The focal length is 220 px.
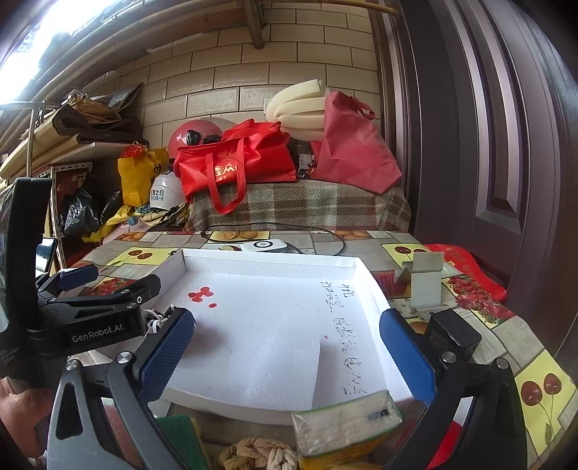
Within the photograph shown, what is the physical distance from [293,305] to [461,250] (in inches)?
25.61

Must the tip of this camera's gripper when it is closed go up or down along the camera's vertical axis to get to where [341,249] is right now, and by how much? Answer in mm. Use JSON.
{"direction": "up", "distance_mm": 28}

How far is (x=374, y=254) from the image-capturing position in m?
0.442

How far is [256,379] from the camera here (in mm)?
172

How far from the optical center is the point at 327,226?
689 mm

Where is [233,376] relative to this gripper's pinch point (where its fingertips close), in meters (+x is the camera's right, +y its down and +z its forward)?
(-0.050, 0.083, 0.045)

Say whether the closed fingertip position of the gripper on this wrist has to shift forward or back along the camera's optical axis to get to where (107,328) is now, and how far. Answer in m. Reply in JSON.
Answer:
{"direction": "back", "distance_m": 0.037}

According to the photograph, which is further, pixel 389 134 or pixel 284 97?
pixel 389 134

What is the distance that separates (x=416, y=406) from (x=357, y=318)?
13.8 centimetres

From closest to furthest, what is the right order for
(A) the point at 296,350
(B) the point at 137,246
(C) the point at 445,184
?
(A) the point at 296,350
(B) the point at 137,246
(C) the point at 445,184

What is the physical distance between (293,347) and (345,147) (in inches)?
23.43

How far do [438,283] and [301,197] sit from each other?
485mm

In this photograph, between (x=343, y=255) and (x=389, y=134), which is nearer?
(x=343, y=255)

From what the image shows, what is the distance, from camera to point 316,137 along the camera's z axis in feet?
2.407

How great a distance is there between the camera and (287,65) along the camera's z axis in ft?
2.646

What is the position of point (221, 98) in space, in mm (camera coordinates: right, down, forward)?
(-305, -693, 860)

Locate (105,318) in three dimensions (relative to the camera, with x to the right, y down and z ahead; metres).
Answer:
(-0.104, 0.042, 0.092)

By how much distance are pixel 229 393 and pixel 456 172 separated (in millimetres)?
869

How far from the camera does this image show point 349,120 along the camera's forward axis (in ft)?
1.961

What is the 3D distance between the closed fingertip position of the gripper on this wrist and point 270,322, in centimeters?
13.5

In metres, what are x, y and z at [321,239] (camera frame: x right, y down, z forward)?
(0.084, -0.013, 0.533)

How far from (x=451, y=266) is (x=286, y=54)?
110.3 cm

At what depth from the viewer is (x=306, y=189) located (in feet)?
2.180

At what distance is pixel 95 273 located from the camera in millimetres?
185

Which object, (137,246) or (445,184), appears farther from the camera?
(445,184)

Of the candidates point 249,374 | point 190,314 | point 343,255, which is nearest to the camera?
point 190,314

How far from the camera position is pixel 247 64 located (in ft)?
2.629
